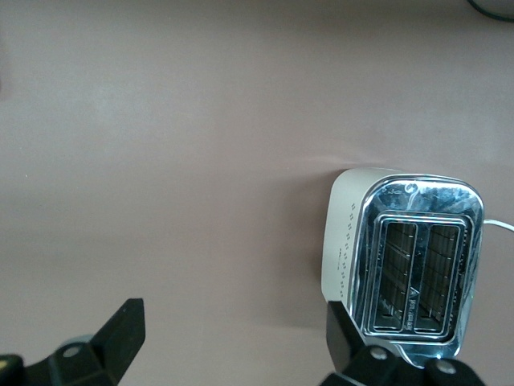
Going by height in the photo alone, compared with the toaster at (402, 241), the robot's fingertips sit lower.
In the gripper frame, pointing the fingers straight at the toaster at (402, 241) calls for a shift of 19.1 cm to the right and 2.5 cm down.
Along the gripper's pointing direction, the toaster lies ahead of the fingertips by 21.7 cm.
